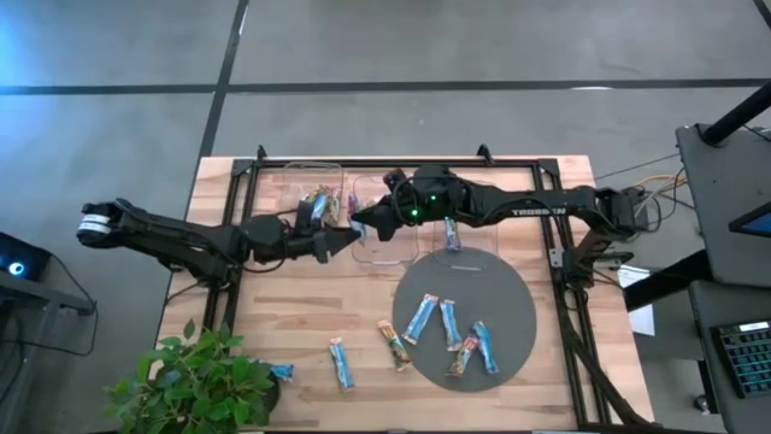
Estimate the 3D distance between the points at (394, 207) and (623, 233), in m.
0.407
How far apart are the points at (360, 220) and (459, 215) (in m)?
0.204
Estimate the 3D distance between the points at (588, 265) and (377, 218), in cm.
52.2
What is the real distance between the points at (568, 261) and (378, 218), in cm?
49.8
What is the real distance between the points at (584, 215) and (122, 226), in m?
0.815
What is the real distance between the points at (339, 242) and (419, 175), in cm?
22.5
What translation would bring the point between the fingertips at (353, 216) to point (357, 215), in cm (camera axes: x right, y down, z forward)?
0.9, -0.2, -1.5
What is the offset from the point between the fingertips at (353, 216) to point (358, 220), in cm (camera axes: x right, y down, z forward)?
1.1, 0.7, -1.2
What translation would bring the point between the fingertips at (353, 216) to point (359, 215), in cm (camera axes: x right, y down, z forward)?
1.4, -0.2, -1.8
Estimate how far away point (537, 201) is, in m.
0.680
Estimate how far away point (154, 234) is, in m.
0.702
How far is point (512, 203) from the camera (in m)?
0.694
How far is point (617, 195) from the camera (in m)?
0.689
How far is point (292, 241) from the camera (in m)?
0.764
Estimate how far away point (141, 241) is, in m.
0.780
